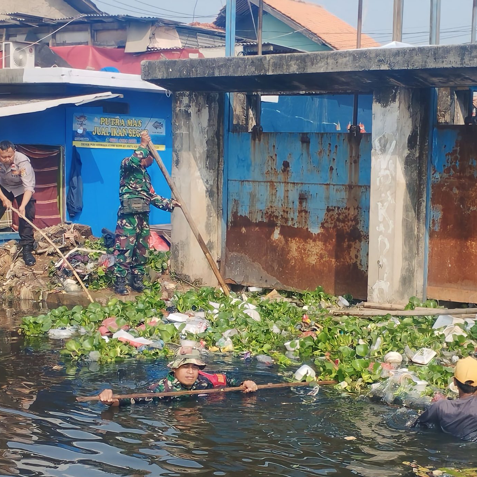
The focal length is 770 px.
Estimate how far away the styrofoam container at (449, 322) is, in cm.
872.7
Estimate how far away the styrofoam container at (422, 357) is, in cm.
771.9
